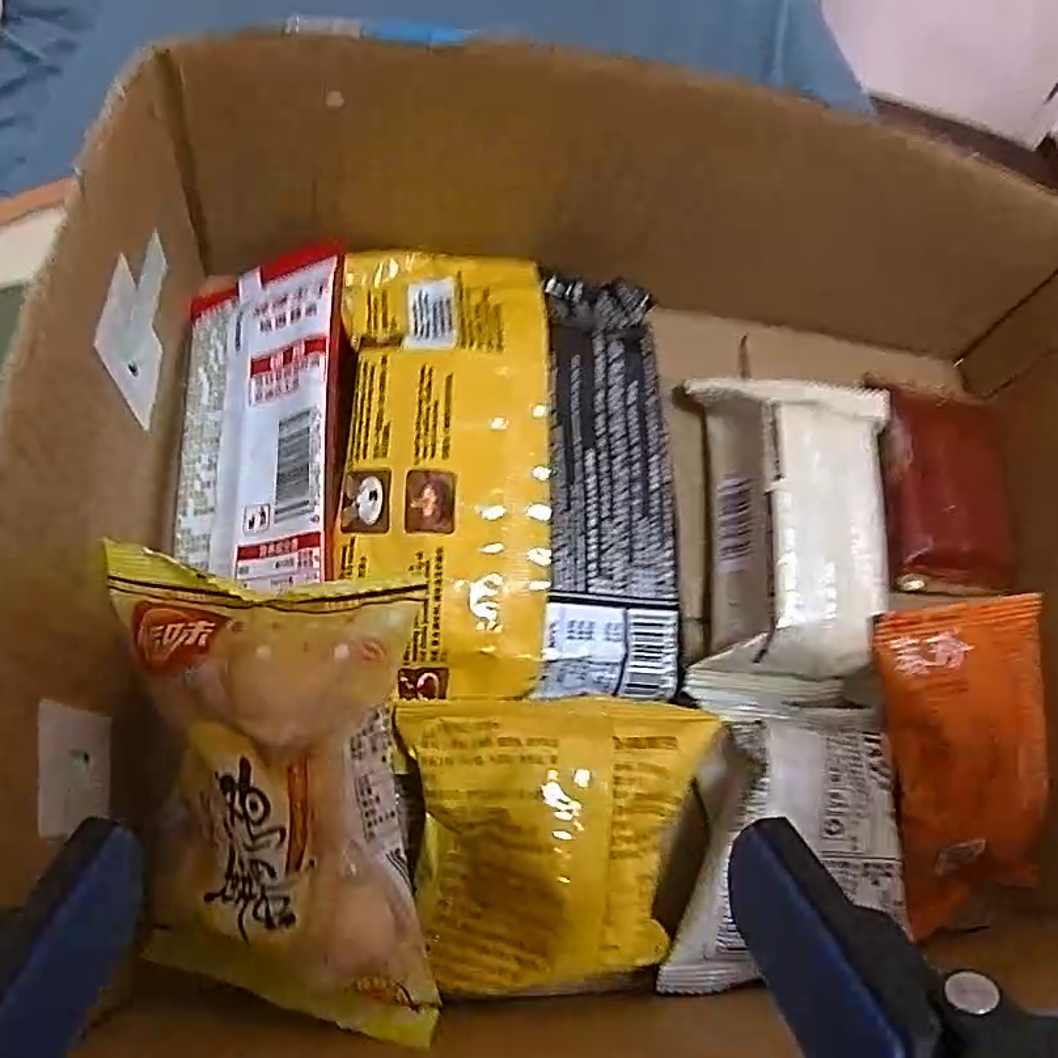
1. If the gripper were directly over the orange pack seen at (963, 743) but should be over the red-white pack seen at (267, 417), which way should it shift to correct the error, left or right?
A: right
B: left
B
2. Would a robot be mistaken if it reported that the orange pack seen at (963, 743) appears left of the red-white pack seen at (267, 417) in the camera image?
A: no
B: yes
B
